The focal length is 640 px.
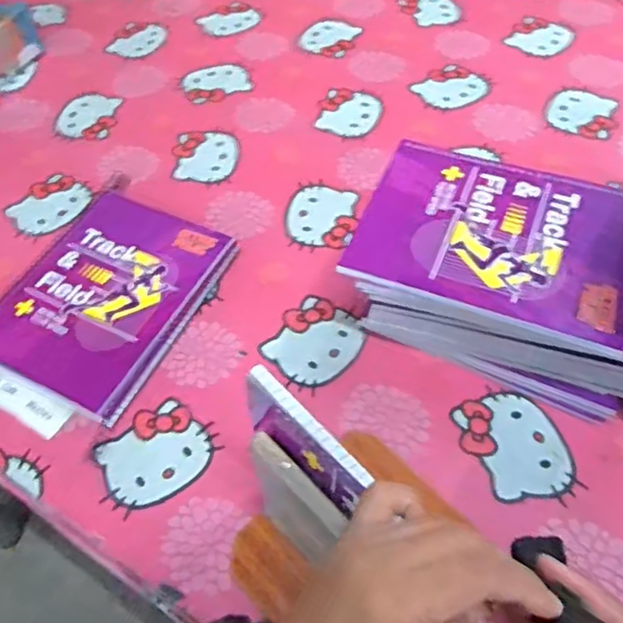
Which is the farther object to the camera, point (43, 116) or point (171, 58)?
point (171, 58)

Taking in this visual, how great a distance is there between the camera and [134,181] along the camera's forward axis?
0.66m

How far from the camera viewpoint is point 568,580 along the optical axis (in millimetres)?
324

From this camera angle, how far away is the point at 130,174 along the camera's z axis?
2.174ft

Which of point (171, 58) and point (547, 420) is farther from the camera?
point (171, 58)

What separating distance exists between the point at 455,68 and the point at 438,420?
45.8cm

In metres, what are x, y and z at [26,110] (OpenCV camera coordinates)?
(-0.333, -0.235, 0.735)

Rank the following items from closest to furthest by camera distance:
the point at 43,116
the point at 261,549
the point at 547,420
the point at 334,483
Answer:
the point at 334,483, the point at 261,549, the point at 547,420, the point at 43,116

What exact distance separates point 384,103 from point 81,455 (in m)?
0.49

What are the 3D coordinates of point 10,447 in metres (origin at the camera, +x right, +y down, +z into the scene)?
(-0.231, 0.104, 0.496)

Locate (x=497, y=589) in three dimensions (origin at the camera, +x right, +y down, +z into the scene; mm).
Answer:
(71, 107, 253)

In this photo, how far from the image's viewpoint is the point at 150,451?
48.7 centimetres

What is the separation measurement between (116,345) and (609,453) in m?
0.39

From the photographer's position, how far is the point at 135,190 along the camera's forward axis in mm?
644

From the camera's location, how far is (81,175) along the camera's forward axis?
0.66 m

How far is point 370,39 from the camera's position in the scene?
0.79 m

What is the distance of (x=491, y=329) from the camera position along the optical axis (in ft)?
1.49

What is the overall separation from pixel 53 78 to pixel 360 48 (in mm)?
381

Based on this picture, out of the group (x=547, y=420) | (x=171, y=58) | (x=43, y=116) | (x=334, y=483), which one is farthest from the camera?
(x=171, y=58)

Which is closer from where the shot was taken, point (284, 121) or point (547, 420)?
point (547, 420)

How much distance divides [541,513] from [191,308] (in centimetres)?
31.4

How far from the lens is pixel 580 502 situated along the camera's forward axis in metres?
0.45

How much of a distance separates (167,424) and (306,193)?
10.63 inches
